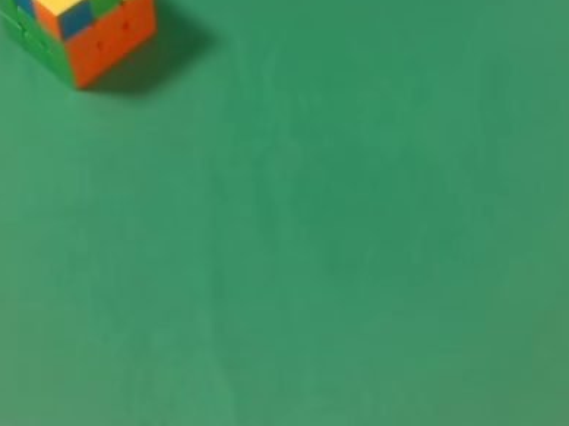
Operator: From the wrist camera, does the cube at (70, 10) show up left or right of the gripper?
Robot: left
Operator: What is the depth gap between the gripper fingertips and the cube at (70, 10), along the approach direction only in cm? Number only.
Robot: 28.7
